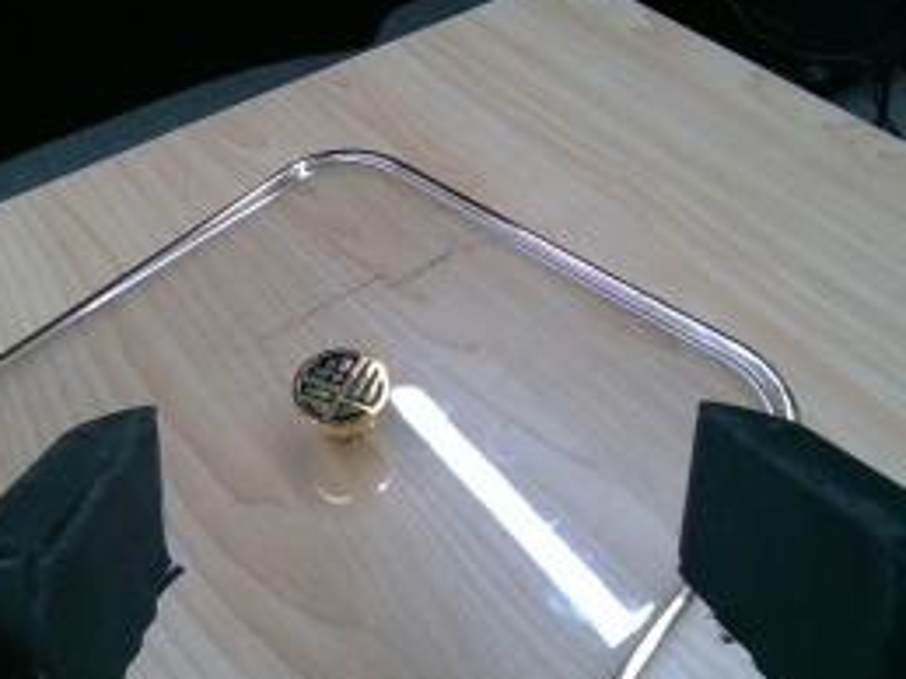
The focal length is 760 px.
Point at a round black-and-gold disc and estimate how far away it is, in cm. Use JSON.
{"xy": [341, 386], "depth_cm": 25.6}
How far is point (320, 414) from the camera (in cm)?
25.0
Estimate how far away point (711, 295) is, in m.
0.310
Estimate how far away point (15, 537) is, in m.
0.068
